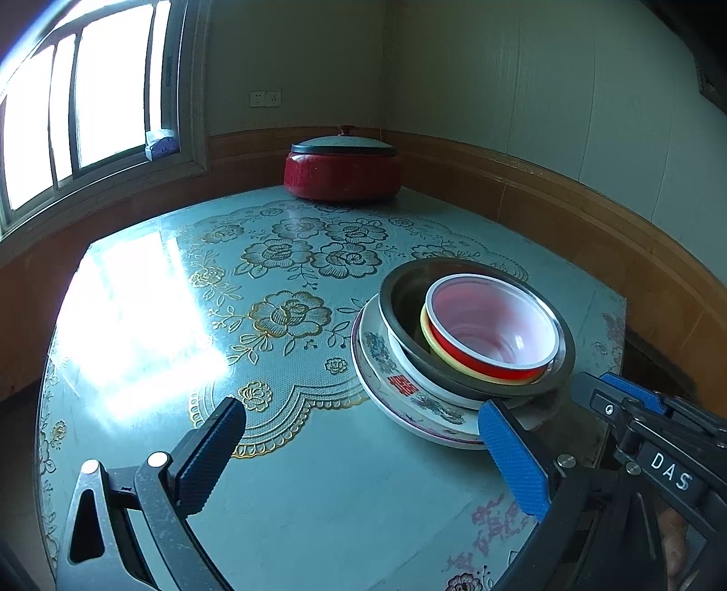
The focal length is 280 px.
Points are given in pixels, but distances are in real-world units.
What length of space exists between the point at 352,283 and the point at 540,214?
1.186 metres

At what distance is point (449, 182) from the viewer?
1384mm

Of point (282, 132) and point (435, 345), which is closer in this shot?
point (435, 345)

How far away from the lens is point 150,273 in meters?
0.364

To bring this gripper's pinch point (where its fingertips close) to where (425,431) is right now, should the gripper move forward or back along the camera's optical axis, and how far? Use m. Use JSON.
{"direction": "forward", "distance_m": 0.040}

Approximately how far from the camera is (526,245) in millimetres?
563

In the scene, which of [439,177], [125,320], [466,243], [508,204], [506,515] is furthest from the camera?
[439,177]

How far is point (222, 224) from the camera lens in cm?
52.6

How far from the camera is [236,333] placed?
0.911 ft

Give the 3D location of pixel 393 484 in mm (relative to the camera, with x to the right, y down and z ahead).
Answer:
(22, 118, 170)

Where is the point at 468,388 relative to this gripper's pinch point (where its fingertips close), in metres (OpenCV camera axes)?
(0.066, 0.009, 0.029)

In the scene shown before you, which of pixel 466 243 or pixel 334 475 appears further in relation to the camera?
pixel 466 243

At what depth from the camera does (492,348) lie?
0.250m

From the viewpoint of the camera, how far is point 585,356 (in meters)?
0.280

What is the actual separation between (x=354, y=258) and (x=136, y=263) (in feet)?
1.344

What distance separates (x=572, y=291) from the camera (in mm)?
413

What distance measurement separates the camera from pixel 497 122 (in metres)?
1.004

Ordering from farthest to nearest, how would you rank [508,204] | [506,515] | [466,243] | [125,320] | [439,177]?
[439,177] > [508,204] > [466,243] > [125,320] > [506,515]

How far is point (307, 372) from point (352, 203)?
0.532 meters

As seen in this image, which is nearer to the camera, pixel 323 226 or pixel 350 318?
pixel 350 318

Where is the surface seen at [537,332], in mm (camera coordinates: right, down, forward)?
(157, 14, 214)

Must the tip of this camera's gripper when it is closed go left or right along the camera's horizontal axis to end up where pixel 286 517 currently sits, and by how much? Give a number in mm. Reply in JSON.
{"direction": "left", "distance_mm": 49}

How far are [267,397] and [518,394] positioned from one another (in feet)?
0.635

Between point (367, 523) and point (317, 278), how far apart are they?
0.301m

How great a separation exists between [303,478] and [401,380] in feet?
0.330

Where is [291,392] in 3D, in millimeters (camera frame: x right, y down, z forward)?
(-60, 64, 228)

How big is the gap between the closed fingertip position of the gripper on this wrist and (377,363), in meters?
0.076
